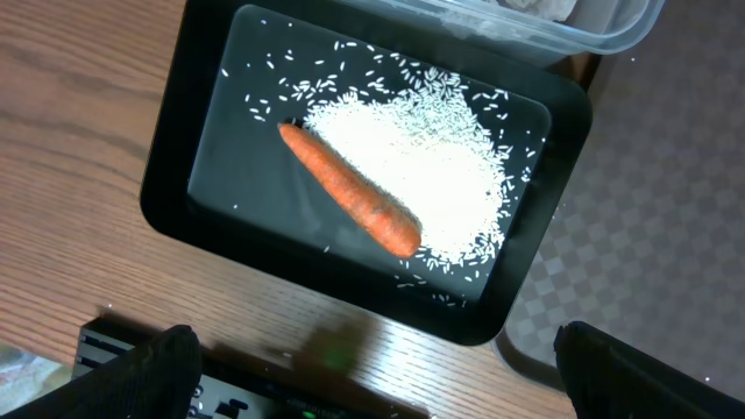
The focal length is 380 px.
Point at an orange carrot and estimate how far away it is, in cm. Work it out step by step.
Location: (378, 215)
Endpoints: (280, 126), (416, 250)
Size in the image = √((416 - 280)² + (250 - 126)²) = 184 px
Physical size ≈ 13.5 cm
Depth = focal length · physical size / size in the image = 380 · 13.5 / 184 = 27.9 cm
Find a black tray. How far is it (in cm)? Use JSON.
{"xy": [228, 192], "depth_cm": 30.1}
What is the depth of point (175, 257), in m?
0.314
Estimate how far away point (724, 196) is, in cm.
26.4
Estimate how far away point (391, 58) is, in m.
0.273
